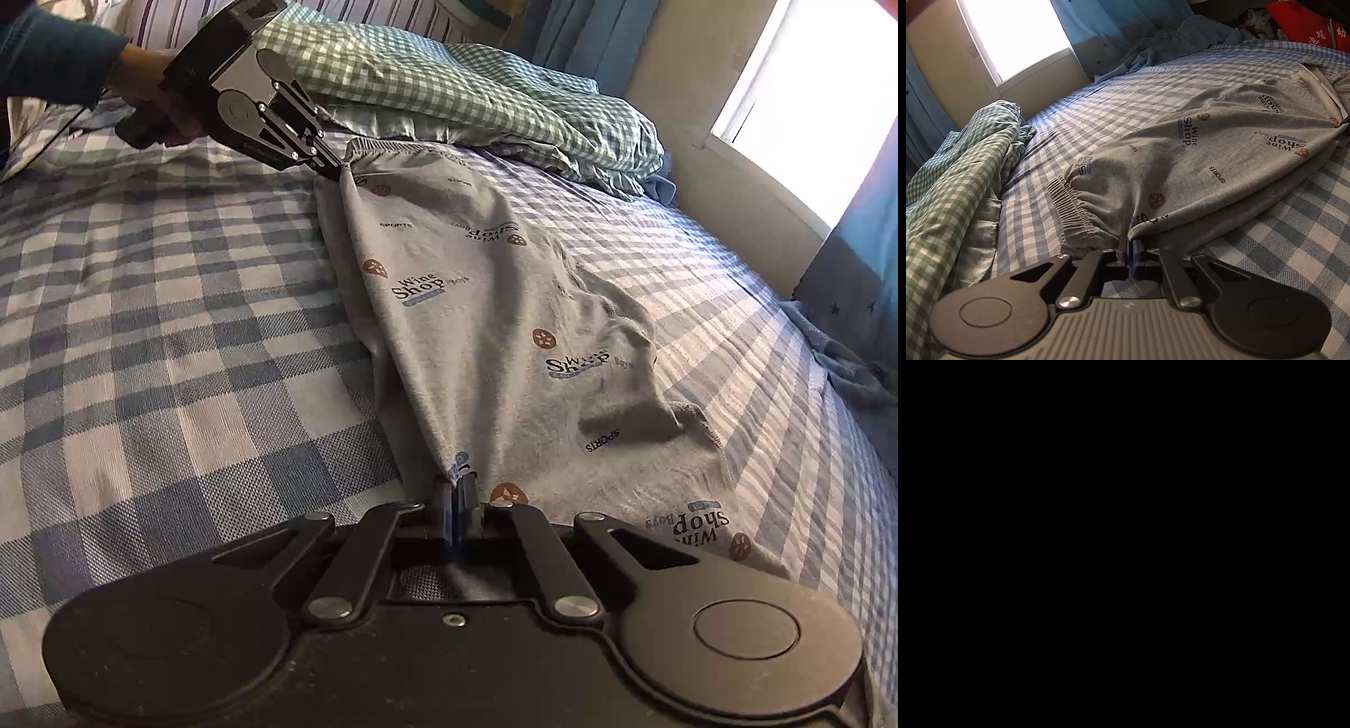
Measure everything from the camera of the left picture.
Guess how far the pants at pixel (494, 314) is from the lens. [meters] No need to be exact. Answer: 0.25
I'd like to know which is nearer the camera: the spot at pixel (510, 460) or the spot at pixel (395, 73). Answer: spot at pixel (510, 460)
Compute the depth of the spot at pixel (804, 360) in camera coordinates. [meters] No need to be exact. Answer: 0.60
